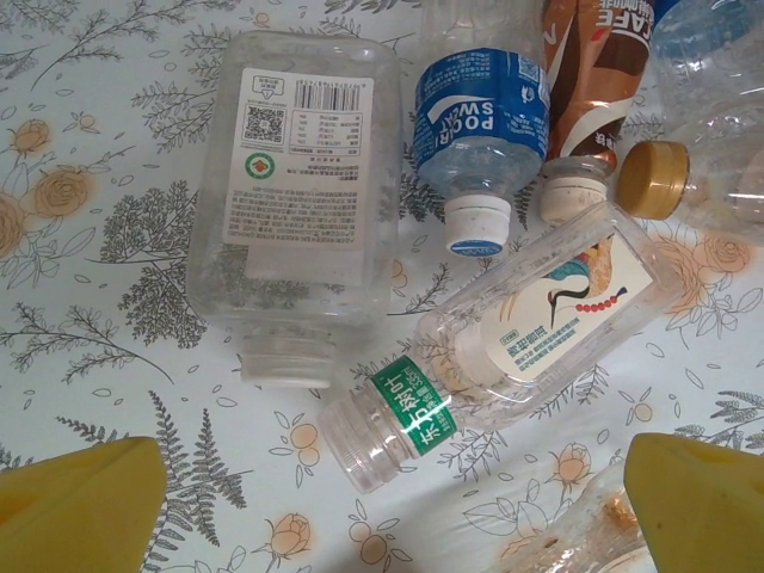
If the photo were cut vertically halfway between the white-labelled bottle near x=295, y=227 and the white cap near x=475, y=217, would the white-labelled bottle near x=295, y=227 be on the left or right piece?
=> left
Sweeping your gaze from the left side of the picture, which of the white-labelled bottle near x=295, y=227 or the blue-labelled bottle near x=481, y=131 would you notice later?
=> the blue-labelled bottle
